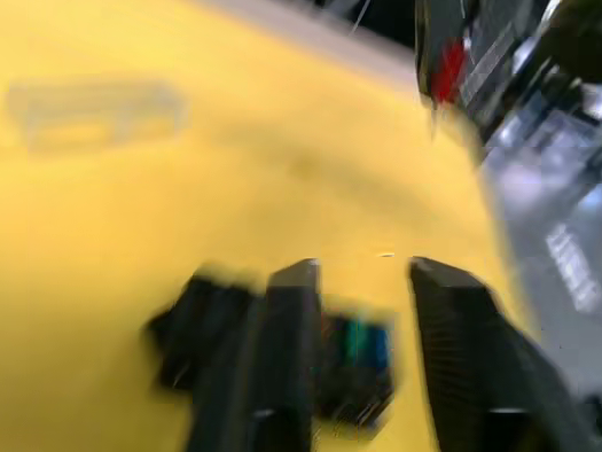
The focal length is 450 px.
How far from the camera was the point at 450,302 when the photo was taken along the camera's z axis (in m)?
0.075

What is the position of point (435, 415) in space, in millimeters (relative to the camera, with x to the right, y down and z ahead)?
(24, 34, 79)

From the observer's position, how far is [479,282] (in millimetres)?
79

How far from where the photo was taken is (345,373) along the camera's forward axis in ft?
0.556

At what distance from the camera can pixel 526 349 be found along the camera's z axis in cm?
6.5

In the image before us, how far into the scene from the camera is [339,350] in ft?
0.578

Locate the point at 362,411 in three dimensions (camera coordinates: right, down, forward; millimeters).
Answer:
(24, 73, 174)

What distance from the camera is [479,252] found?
315 millimetres

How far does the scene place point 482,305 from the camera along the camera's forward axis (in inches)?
2.87

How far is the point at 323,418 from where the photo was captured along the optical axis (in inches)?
6.88

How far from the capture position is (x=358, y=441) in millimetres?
179

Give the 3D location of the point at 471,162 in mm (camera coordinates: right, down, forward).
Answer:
(175, -65, 455)
